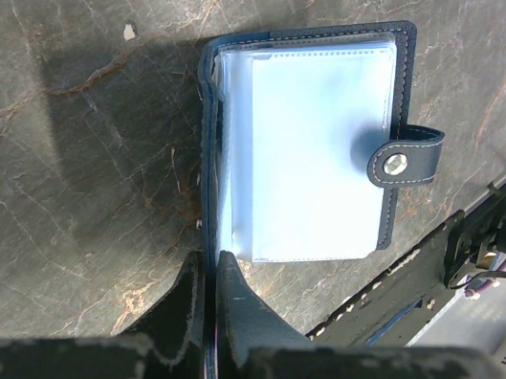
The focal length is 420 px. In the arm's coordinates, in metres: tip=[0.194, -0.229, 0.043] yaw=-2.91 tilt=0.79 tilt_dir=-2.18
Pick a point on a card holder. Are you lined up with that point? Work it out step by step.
Card holder: at (397, 163)
Going straight down, the gripper lands at: (160, 225)
Error right in the image ≈ 0.069 m
Error up in the image ≈ 0.029 m
Image right, in the arm's axes = (cos(yaw), sin(yaw)) = (cos(-2.91), sin(-2.91)) = (-0.973, -0.230)
Image up, in the arm's axes = (-sin(yaw), cos(yaw)) = (0.230, -0.973)
Move = error right * image right + error up * image up = 0.069 * (-0.973, -0.230) + 0.029 * (0.230, -0.973) = (-0.060, -0.044) m
New position = tip + move = (0.194, -0.229) + (-0.060, -0.044) = (0.134, -0.273) m
Length of the move = sqrt((-0.060)^2 + (-0.044)^2) = 0.074 m
Lined up (within 0.02 m)? 0.074 >= 0.02, so no
